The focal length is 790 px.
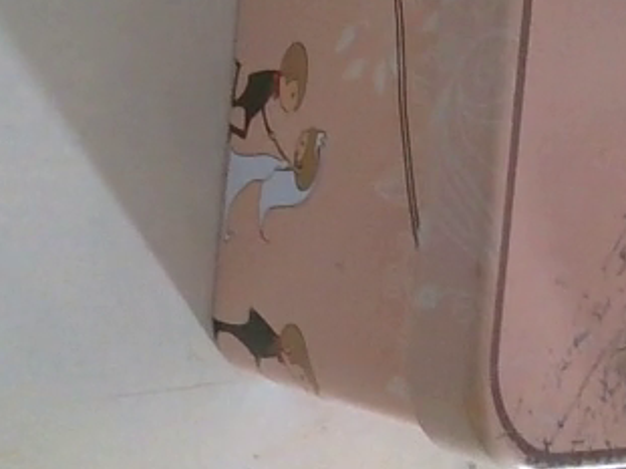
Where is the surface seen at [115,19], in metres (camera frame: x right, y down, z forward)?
(-0.037, -0.040, 0.159)

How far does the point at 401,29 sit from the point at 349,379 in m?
0.053

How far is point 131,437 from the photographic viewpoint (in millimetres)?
160

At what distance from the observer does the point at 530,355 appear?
10.1 centimetres

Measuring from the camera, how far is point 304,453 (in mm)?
181

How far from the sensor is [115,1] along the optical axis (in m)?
0.159

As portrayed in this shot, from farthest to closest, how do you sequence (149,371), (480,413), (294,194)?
(149,371)
(294,194)
(480,413)

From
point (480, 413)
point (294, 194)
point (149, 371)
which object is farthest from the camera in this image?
point (149, 371)

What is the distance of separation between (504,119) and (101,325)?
9.3 centimetres

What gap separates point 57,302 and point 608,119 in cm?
10.3

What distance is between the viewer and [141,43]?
0.161m

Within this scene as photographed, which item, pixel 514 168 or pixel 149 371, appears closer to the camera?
pixel 514 168

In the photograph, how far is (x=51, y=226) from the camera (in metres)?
0.152

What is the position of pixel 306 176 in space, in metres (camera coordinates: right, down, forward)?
(-0.001, -0.010, 0.138)

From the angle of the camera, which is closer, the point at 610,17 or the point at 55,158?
the point at 610,17

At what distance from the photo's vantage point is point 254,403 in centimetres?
17.4

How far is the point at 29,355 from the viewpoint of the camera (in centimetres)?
15.0

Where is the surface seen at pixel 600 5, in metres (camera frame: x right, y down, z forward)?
(0.039, -0.031, 0.107)

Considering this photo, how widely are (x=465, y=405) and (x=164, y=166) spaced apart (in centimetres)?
8.8

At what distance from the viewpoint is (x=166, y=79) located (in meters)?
0.164

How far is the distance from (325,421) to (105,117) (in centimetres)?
8.2

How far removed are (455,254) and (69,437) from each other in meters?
0.090
